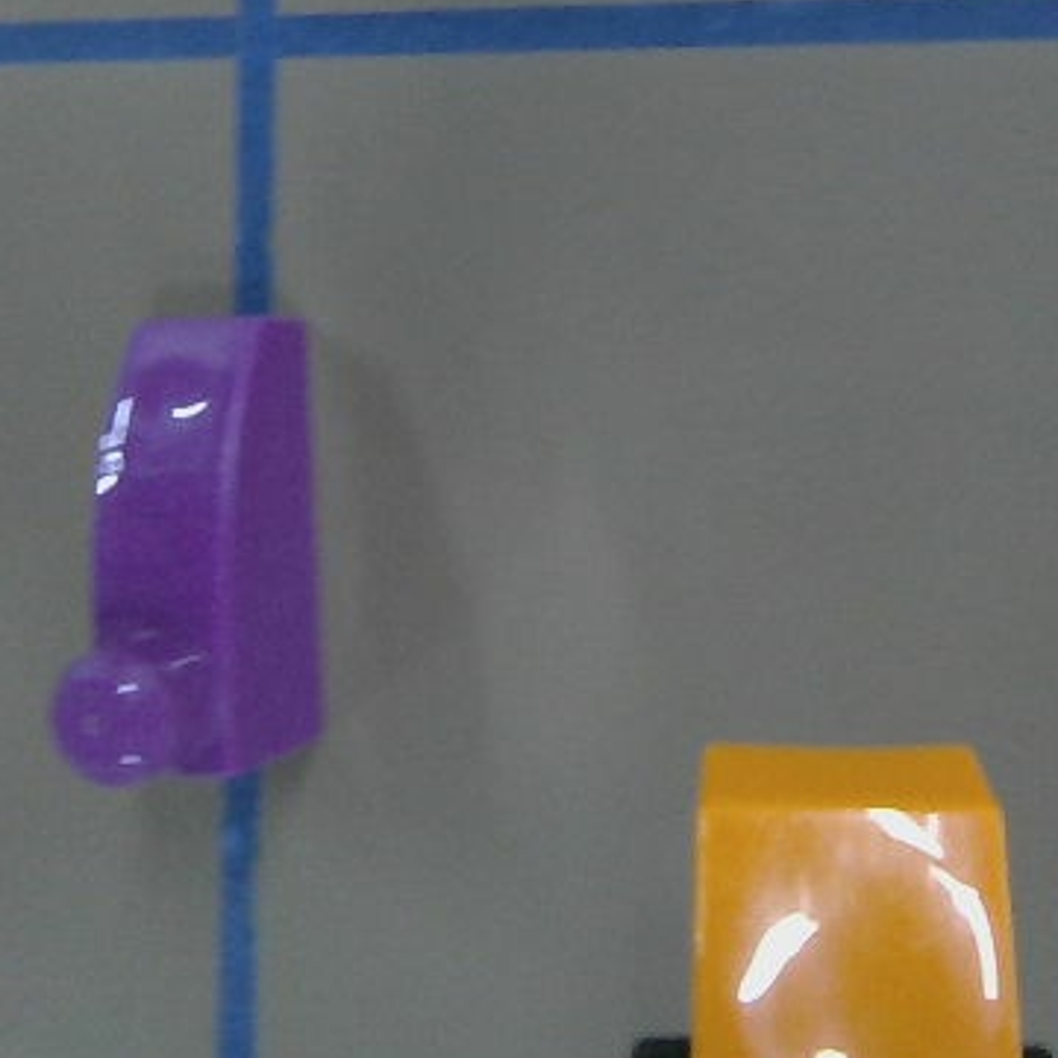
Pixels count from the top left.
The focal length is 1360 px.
Is the purple block seen at x=195, y=683 less wide than 3 cm? Reply YES or NO.
Answer:
NO
In terms of the image's left and right, which way does the purple block seen at x=195, y=683 go to reach the orange block seen at x=856, y=944?
Answer:
right
Would you say the orange block seen at x=856, y=944 is closer to the viewer than the purple block seen at x=195, y=683, or farther from the viewer?
Answer:
closer
